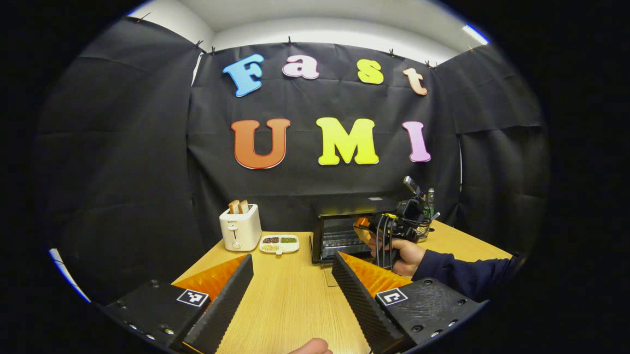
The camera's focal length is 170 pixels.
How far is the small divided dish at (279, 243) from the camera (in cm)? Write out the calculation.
True size ≈ 14.9 cm
Edges: (258, 245), (299, 244)
Size in the image = sqrt((299 - 258)^2 + (245 - 244)^2) = 41 px
Depth = focal length * true size / size in the image = 170 * 14.9 / 41 = 61.8 cm
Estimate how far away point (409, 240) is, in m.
0.291
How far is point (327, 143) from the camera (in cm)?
85.3
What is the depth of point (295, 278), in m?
0.410
